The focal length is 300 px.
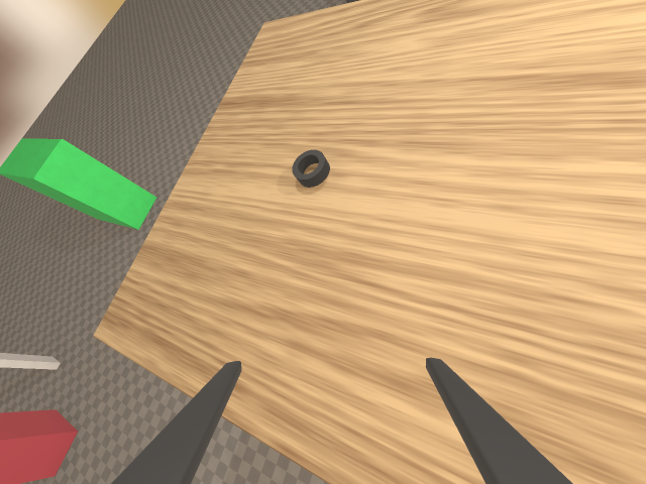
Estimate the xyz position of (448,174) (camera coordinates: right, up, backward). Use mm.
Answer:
(145, 78, -350)

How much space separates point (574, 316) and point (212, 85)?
2514 mm

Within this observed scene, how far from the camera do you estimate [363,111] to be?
44.4cm

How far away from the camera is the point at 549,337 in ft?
0.835

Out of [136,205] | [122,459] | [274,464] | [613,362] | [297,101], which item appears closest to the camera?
[613,362]

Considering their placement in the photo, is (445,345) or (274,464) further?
(274,464)

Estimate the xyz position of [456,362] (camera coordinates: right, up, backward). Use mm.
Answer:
(120, -109, -273)

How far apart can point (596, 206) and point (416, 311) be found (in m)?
0.190

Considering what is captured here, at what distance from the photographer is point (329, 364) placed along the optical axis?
316 mm

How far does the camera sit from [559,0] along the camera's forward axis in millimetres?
388

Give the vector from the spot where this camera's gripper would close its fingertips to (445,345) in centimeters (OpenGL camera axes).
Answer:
(11.0, -4.8, -16.3)

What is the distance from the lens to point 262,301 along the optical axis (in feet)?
1.243

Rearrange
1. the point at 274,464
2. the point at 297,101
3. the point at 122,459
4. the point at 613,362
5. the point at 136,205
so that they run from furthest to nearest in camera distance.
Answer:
the point at 136,205 > the point at 122,459 > the point at 274,464 > the point at 297,101 > the point at 613,362

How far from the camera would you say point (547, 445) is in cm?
22.9

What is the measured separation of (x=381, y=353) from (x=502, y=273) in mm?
139

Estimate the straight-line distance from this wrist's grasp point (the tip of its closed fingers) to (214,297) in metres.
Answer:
0.330

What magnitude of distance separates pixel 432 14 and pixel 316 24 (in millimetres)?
226

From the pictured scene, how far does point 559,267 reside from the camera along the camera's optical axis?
0.272 m

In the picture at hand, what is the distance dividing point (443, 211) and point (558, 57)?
233 mm

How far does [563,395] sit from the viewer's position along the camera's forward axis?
0.237 meters

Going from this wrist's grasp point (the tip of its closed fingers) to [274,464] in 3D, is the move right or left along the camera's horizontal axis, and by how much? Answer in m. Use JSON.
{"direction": "left", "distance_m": 0.168}

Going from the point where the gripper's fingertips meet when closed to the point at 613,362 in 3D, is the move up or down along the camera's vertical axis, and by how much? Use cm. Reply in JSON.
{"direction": "down", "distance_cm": 4.5}

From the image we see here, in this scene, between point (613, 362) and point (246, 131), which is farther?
point (246, 131)

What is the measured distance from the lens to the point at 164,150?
2.105 m

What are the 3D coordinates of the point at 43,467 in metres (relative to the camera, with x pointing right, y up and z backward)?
(-1.196, -0.967, -1.300)

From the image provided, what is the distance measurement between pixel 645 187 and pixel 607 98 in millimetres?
110

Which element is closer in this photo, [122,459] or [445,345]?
[445,345]
